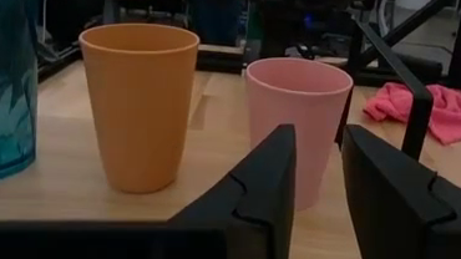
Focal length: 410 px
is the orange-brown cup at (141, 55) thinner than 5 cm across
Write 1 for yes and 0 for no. 0
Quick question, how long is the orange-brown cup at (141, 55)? 13.7 cm
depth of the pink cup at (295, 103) 27.8 cm
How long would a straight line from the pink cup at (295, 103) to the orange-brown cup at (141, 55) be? 10.9 cm
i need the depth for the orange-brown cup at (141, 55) 26.8 cm
